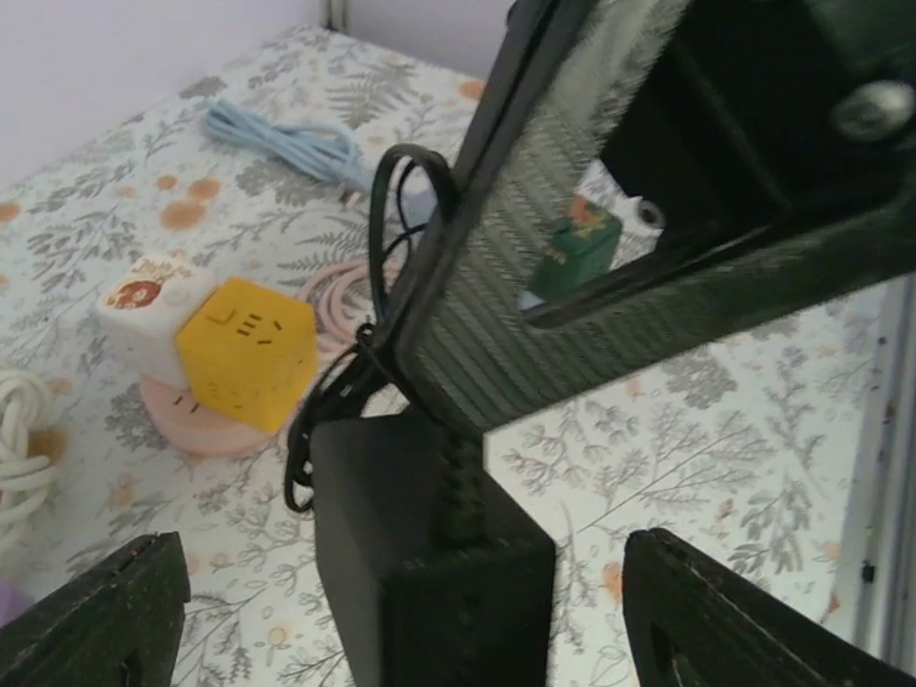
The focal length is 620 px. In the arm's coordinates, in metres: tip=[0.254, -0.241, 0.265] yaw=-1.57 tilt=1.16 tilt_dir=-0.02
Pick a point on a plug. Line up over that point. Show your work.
Plug: pixel (432, 587)
Spot straight below the gripper: (402, 565)
Error right in the picture ≈ 0.004 m
Error up in the picture ≈ -0.008 m
Picture right, in the arm's axes = (cos(yaw), sin(yaw)) = (cos(-1.57), sin(-1.57)) = (0.001, -1.000)
Picture up, in the arm's axes = (-sin(yaw), cos(yaw)) = (1.000, 0.001)
Move = error right · picture right + error up · picture up = 0.004 · (0.001, -1.000) + (-0.008) · (1.000, 0.001) = (-0.008, -0.004) m
Target = tip + move = (0.254, -0.241) + (-0.008, -0.004) = (0.246, -0.245) m
Length of the move = √((-0.008)² + (-0.004)²) = 0.009 m
Lined up to begin with (within 0.02 m)? 0.009 < 0.02, so yes
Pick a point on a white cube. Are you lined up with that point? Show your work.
White cube: pixel (148, 294)
Spot straight below the gripper: (402, 565)
Error right in the picture ≈ -0.142 m
Error up in the picture ≈ 0.223 m
Picture right, in the arm's axes = (cos(yaw), sin(yaw)) = (cos(-1.57), sin(-1.57)) = (0.001, -1.000)
Picture up, in the arm's axes = (-sin(yaw), cos(yaw)) = (1.000, 0.001)
Move = error right · picture right + error up · picture up = -0.142 · (0.001, -1.000) + 0.223 · (1.000, 0.001) = (0.223, 0.142) m
Target = tip + move = (0.254, -0.241) + (0.223, 0.142) = (0.477, -0.099) m
Length of the move = √(0.223² + 0.142²) = 0.264 m
Lined up (within 0.02 m)? 0.264 ≥ 0.02, so no
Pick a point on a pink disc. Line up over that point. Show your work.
Pink disc: pixel (189, 432)
Spot straight below the gripper: (402, 565)
Error right in the picture ≈ -0.120 m
Error up in the picture ≈ 0.169 m
Picture right, in the arm's axes = (cos(yaw), sin(yaw)) = (cos(-1.57), sin(-1.57)) = (0.001, -1.000)
Picture up, in the arm's axes = (-sin(yaw), cos(yaw)) = (1.000, 0.001)
Move = error right · picture right + error up · picture up = -0.120 · (0.001, -1.000) + 0.169 · (1.000, 0.001) = (0.169, 0.120) m
Target = tip + move = (0.254, -0.241) + (0.169, 0.120) = (0.423, -0.121) m
Length of the move = √(0.169² + 0.120²) = 0.207 m
Lined up to begin with (within 0.02 m)? 0.207 ≥ 0.02, so no
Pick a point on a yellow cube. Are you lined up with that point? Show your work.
Yellow cube: pixel (246, 349)
Spot straight below the gripper: (402, 565)
Error right in the picture ≈ -0.078 m
Error up in the picture ≈ 0.183 m
Picture right, in the arm's axes = (cos(yaw), sin(yaw)) = (cos(-1.57), sin(-1.57)) = (0.001, -1.000)
Picture up, in the arm's axes = (-sin(yaw), cos(yaw)) = (1.000, 0.001)
Move = error right · picture right + error up · picture up = -0.078 · (0.001, -1.000) + 0.183 · (1.000, 0.001) = (0.183, 0.078) m
Target = tip + move = (0.254, -0.241) + (0.183, 0.078) = (0.437, -0.163) m
Length of the move = √(0.183² + 0.078²) = 0.199 m
Lined up (within 0.02 m)? 0.199 ≥ 0.02, so no
